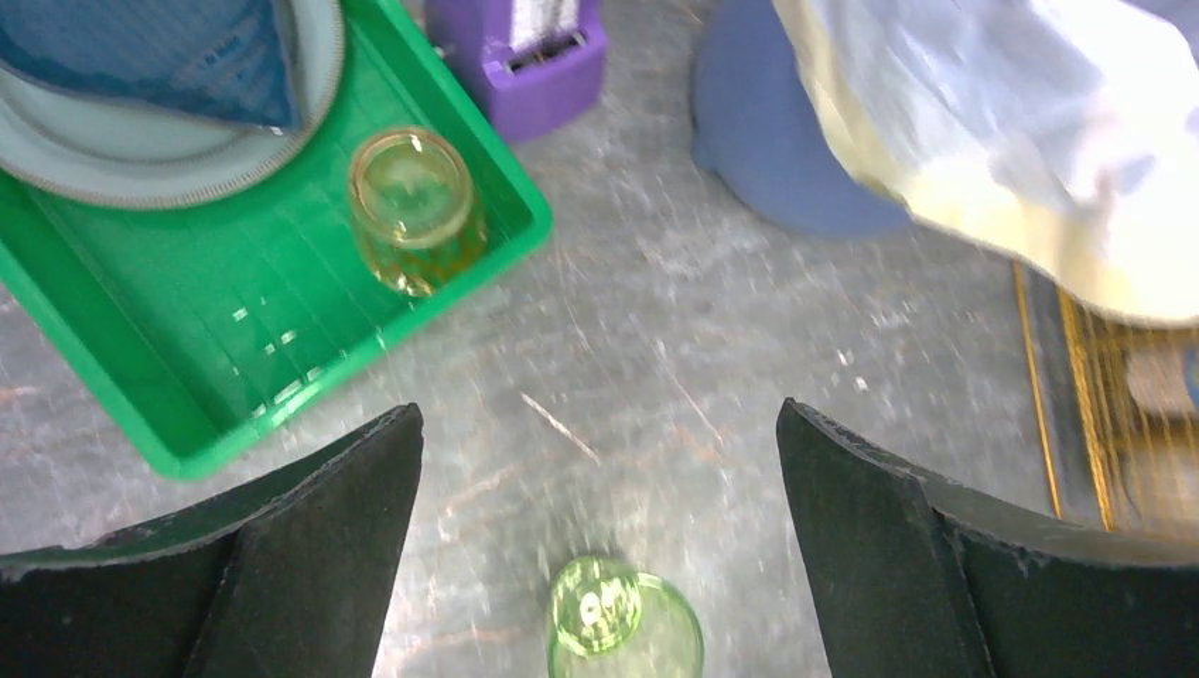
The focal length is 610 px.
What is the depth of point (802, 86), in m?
0.310
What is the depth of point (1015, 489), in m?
0.485
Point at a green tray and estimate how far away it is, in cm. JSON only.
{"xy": [214, 311], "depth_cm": 36.5}
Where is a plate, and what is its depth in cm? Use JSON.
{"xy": [106, 154], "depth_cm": 34.7}
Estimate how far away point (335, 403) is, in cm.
37.8
